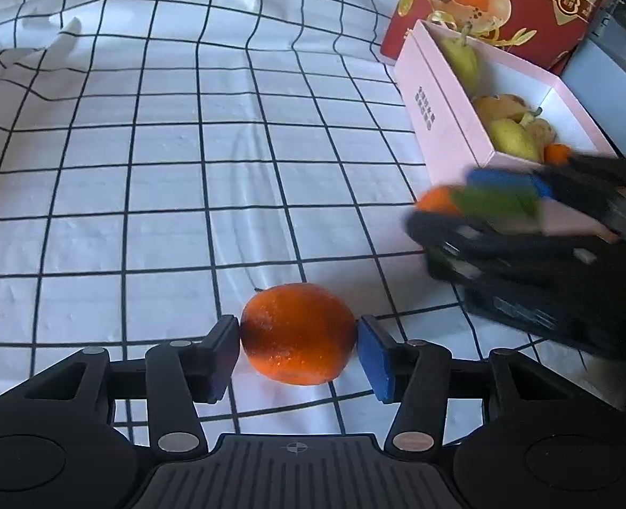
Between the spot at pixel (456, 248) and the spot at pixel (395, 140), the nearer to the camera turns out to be the spot at pixel (456, 248).
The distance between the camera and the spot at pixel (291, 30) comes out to 33.9 centimetres.
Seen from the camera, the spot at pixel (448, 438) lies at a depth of 18.3 centimetres.
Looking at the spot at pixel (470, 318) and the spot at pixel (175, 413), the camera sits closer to the spot at pixel (175, 413).
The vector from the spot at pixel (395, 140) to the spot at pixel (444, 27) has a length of 14.3 centimetres.
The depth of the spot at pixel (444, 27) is 33.0 centimetres.
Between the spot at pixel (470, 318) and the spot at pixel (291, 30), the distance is 29.9 centimetres.
